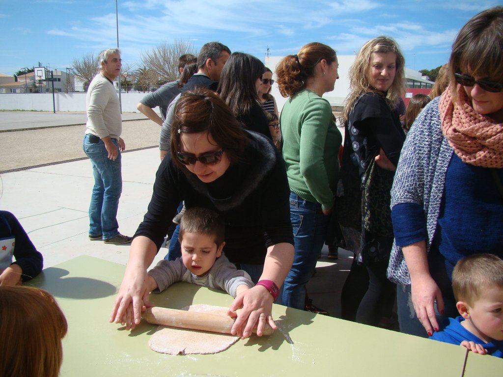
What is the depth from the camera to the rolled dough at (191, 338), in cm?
127.2
